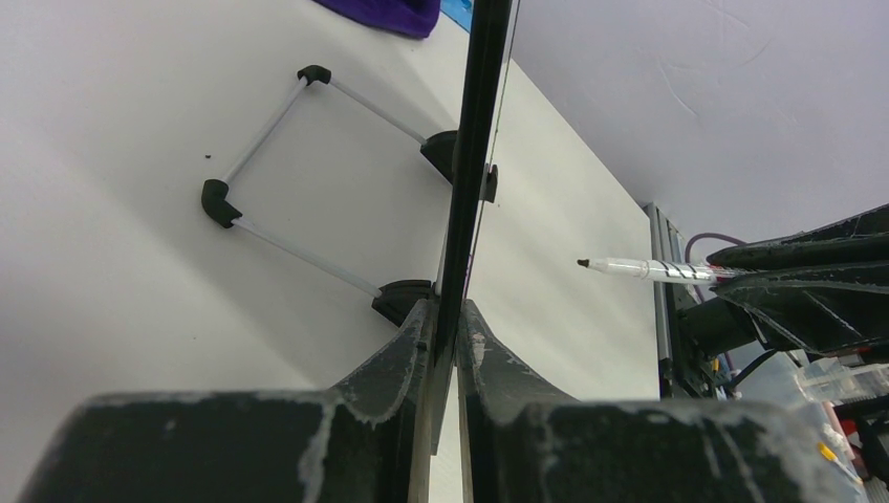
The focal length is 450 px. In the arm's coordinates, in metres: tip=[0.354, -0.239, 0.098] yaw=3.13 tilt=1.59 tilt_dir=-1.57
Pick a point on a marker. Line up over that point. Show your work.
Marker: at (646, 269)
Where the gripper would land: (320, 400)
Error right in the picture ~ 0.107 m
Error up in the picture ~ 0.055 m
Picture right, in the arm's axes = (cos(yaw), sin(yaw)) = (cos(3.13), sin(3.13)) = (-1.000, 0.012)
Picture up, in the arm's axes = (-sin(yaw), cos(yaw)) = (-0.012, -1.000)
Move = error right * picture right + error up * picture up = 0.107 * (-1.000, 0.012) + 0.055 * (-0.012, -1.000) = (-0.108, -0.054) m
Target = tip + move = (0.354, -0.239) + (-0.108, -0.054) = (0.246, -0.293) m
Distance to move = sqrt((-0.108)**2 + (-0.054)**2) = 0.121 m
Already lined up (within 0.02 m)? 0.121 >= 0.02, so no
